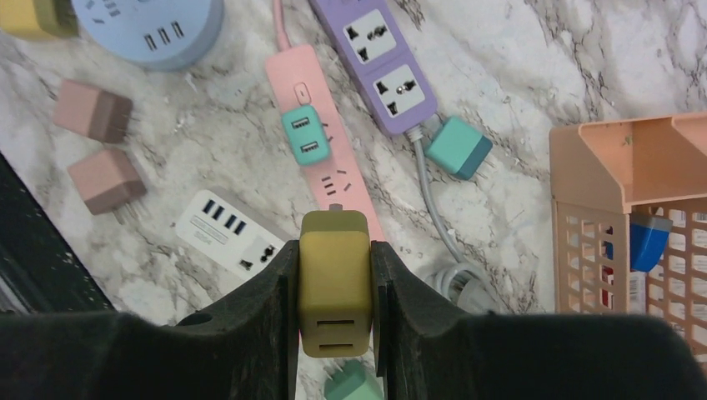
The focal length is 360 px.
**the depth at pixel <362, 132>? Measure in cm.**
33.1 cm.

**Does pixel <424, 312> appear deeper in the image than pixel <152, 163>?**
No.

**Need depth of pixel <460, 148> from the camera. Measure in cm.**
31.0 cm.

**How far does the camera sit from pixel <215, 138>? Measure in cm.**
32.5 cm.

**Please report the distance between the lens and pixel <525, 106>. Measure in cm.**
33.6 cm.

